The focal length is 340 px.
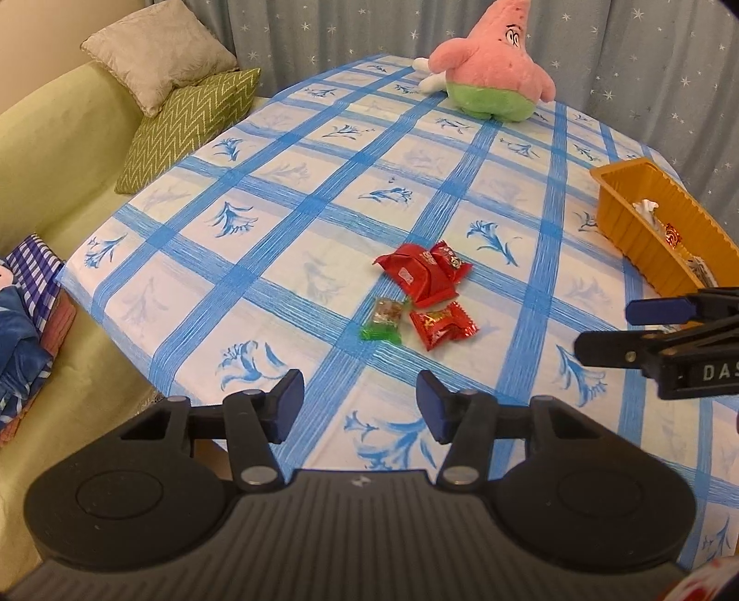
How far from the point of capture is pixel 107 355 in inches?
24.86

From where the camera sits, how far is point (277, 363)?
0.237 m

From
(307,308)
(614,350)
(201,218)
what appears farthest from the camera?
(201,218)

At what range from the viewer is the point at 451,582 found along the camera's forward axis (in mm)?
35

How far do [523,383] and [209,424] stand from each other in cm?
22.0

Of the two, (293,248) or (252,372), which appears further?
(293,248)

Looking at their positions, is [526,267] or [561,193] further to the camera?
[561,193]

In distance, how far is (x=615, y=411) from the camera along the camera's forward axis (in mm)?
209

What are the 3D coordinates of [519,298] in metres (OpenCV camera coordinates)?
(0.137, 0.005, 0.277)

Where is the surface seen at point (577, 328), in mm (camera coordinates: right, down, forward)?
(189, 31, 259)

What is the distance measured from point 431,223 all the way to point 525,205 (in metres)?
0.130

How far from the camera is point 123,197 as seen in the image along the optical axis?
870 millimetres

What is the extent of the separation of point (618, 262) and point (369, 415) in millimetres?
322

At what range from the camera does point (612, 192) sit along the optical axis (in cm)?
28.2

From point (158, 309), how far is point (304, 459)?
6.92 inches

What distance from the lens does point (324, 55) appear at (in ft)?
2.834

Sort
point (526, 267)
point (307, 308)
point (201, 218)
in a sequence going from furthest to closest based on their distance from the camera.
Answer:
point (201, 218) > point (526, 267) > point (307, 308)

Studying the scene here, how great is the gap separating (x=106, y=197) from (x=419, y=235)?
1072 millimetres

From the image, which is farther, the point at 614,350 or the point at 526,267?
the point at 526,267

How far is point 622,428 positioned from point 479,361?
0.139m

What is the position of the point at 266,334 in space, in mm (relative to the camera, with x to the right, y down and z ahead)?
(-71, 31, 251)

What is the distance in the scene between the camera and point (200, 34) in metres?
0.852

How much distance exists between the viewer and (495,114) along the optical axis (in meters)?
0.482
